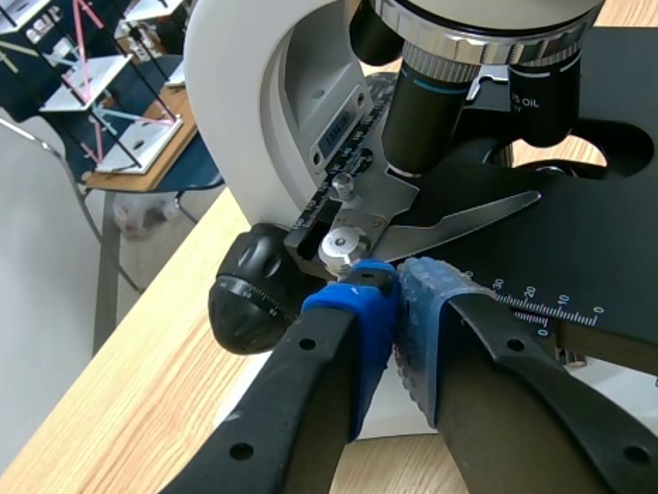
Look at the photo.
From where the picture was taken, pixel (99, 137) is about 1.2 m away.
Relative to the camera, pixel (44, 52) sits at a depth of 1.1 m.
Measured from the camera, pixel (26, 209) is 1.3 m away.
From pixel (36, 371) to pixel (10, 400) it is 0.1 m.
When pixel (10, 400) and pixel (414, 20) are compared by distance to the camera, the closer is pixel (414, 20).
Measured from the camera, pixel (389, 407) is 0.3 m away.
